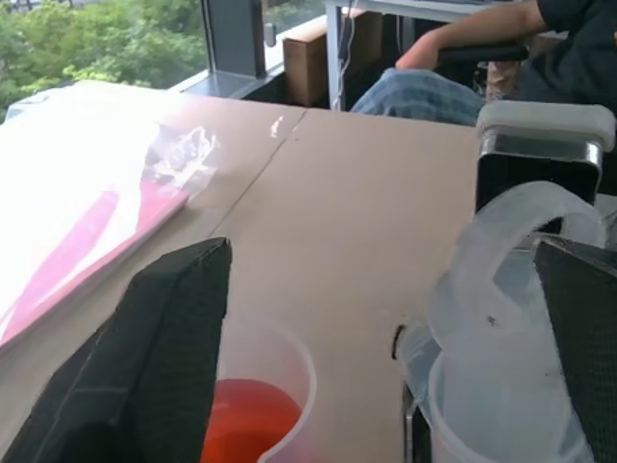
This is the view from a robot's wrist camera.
In the comparison between pixel <157, 207> and pixel <328, 27>, the closer to the camera is pixel <157, 207>.
In the comparison between pixel <248, 60> and pixel <282, 218>, the closer to the camera is pixel <282, 218>.
In the comparison between pixel <433, 104> and pixel <177, 291>, the closer to the camera is pixel <177, 291>.
Pixel <279, 452> sits 221 mm from the camera.
Pixel <157, 207> lies at a distance from pixel <328, 27> of about 837 mm.
